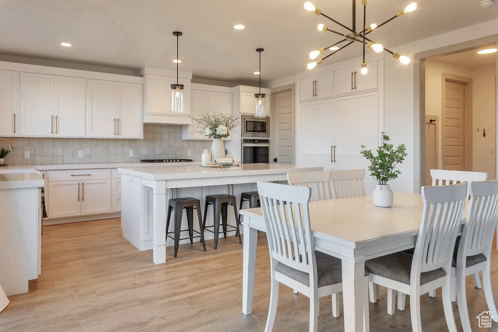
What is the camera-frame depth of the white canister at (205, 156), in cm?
410.9
